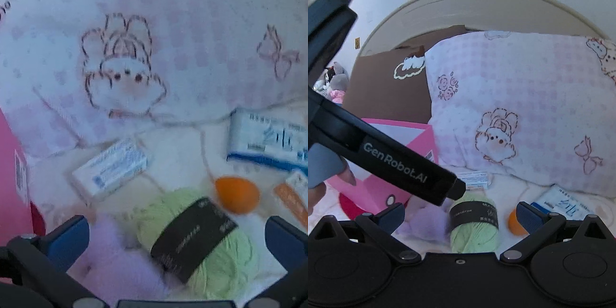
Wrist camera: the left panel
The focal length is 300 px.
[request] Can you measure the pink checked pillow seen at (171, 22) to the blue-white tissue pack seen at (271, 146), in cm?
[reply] 19.7 centimetres
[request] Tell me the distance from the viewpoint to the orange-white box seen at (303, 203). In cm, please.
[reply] 31.2 centimetres
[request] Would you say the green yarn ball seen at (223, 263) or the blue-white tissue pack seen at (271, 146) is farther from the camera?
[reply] the blue-white tissue pack
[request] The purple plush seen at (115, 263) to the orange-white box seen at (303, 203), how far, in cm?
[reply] 21.1 centimetres
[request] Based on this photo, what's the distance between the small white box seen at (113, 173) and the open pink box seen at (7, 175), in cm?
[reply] 12.1 centimetres
